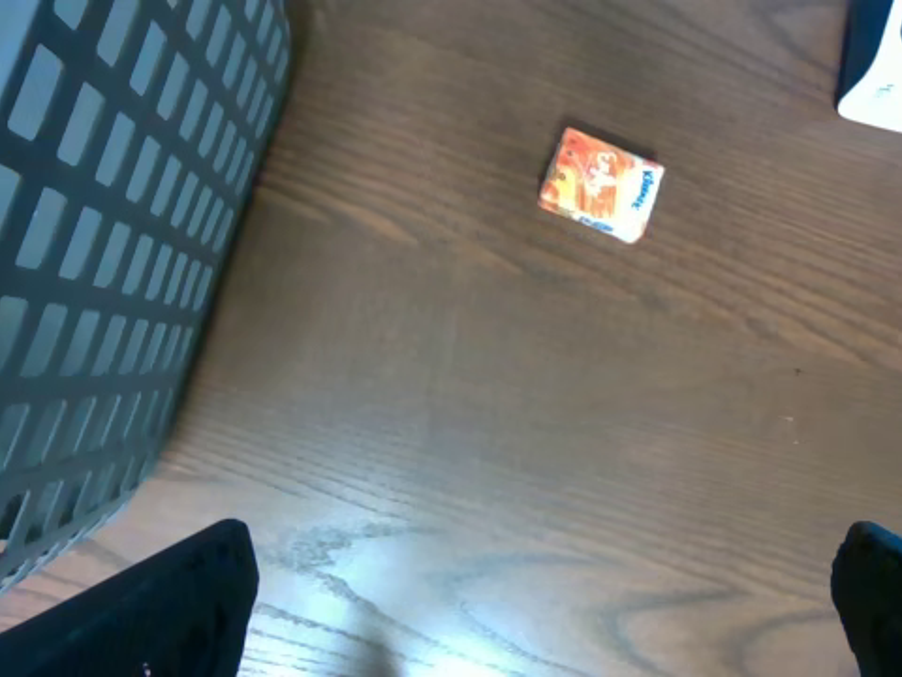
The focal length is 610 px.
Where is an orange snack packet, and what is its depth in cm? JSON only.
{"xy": [602, 181], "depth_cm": 41.6}
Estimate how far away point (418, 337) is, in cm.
42.2
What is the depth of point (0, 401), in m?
0.197
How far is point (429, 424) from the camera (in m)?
0.419
